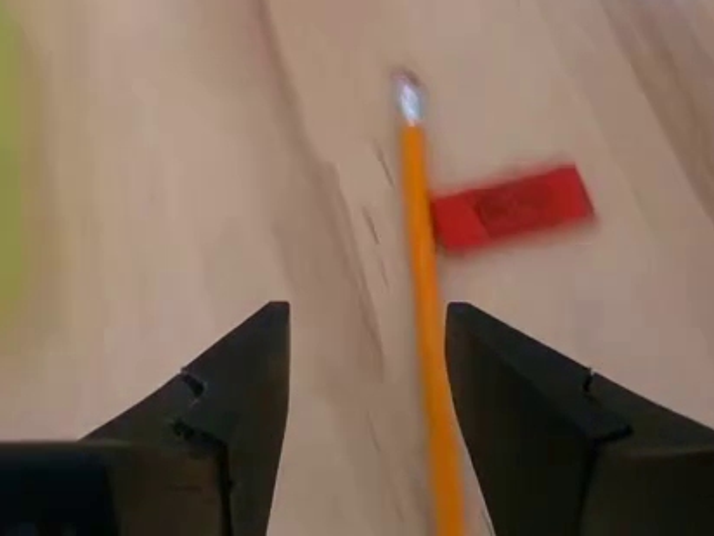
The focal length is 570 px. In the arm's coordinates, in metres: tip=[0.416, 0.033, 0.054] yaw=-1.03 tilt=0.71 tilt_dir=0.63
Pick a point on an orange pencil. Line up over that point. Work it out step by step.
Orange pencil: pixel (408, 92)
Going straight down, the gripper lands at: (375, 362)
Offset right in the picture ~ 0.014 m
Offset up in the picture ~ 0.090 m
Picture right, in the arm's axes = (cos(yaw), sin(yaw)) = (cos(-1.03), sin(-1.03)) = (0.515, -0.857)
Picture up, in the arm's axes = (-sin(yaw), cos(yaw)) = (0.857, 0.515)
Move = offset right * picture right + offset up * picture up = 0.014 * (0.515, -0.857) + 0.090 * (0.857, 0.515) = (0.084, 0.034) m
Target = tip + move = (0.416, 0.033) + (0.084, 0.034) = (0.500, 0.067) m
Distance to move = sqrt(0.084**2 + 0.034**2) = 0.091 m
Lined up before moving (within 0.02 m)? 0.091 >= 0.02, so no
